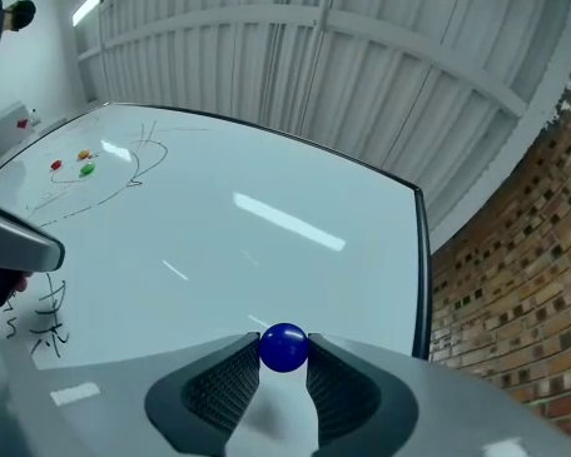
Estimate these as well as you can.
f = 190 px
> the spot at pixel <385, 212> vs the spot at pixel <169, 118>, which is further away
spot at pixel <169, 118>
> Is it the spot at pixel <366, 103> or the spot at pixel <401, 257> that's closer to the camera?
spot at pixel <401, 257>
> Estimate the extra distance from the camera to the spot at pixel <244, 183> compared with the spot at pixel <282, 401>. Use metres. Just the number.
0.159
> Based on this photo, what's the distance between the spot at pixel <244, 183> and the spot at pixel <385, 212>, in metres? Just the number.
0.213
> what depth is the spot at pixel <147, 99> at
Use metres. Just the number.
1.992
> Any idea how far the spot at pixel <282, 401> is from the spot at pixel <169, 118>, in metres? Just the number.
0.609
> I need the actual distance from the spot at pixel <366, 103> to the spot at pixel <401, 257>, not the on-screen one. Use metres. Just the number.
1.424
